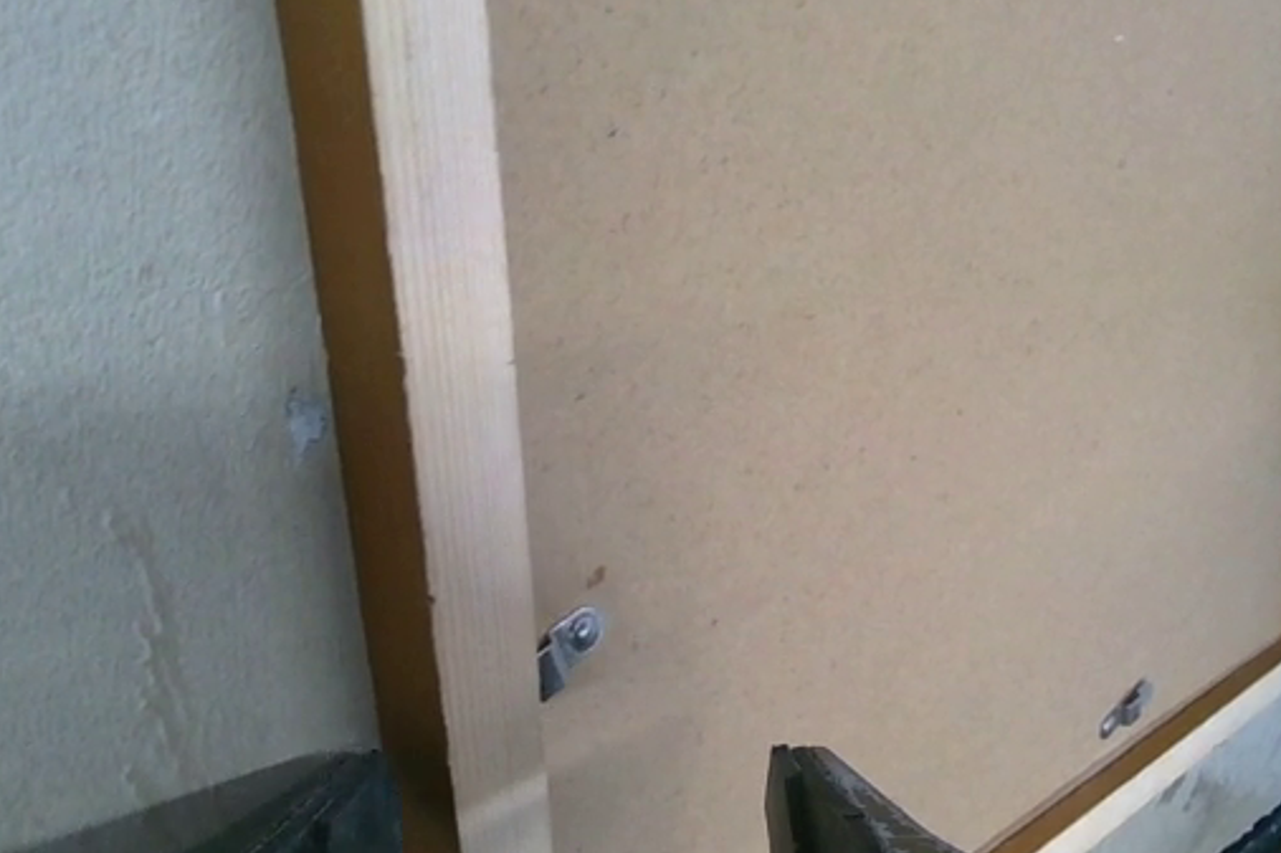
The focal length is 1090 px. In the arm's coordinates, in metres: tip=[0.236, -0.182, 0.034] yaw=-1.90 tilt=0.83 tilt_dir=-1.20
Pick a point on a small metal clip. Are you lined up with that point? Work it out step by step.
Small metal clip: pixel (568, 641)
Spot straight below the gripper: (548, 749)
Error right in the image ≈ 0.008 m
Error up in the image ≈ 0.012 m
Image right, in the arm's axes = (cos(yaw), sin(yaw)) = (cos(-1.90), sin(-1.90)) = (-0.323, -0.946)
Image up, in the arm's axes = (-sin(yaw), cos(yaw)) = (0.946, -0.323)
Move = error right × image right + error up × image up = 0.008 × (-0.323, -0.946) + 0.012 × (0.946, -0.323) = (0.009, -0.011) m
Target = tip + move = (0.236, -0.182) + (0.009, -0.011) = (0.245, -0.193) m
Length of the move = √(0.009² + (-0.011)²) = 0.014 m
Lined up (within 0.02 m)? 0.014 < 0.02, so yes
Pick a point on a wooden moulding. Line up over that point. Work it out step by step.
Wooden moulding: pixel (383, 26)
Spot straight below the gripper: (548, 749)
Error right in the image ≈ -0.019 m
Error up in the image ≈ 0.091 m
Image right, in the arm's axes = (cos(yaw), sin(yaw)) = (cos(-1.90), sin(-1.90)) = (-0.323, -0.946)
Image up, in the arm's axes = (-sin(yaw), cos(yaw)) = (0.946, -0.323)
Move = error right × image right + error up × image up = -0.019 × (-0.323, -0.946) + 0.091 × (0.946, -0.323) = (0.092, -0.011) m
Target = tip + move = (0.236, -0.182) + (0.092, -0.011) = (0.328, -0.193) m
Length of the move = √(0.092² + (-0.011)²) = 0.093 m
Lined up to begin with (within 0.02 m)? 0.093 ≥ 0.02, so no
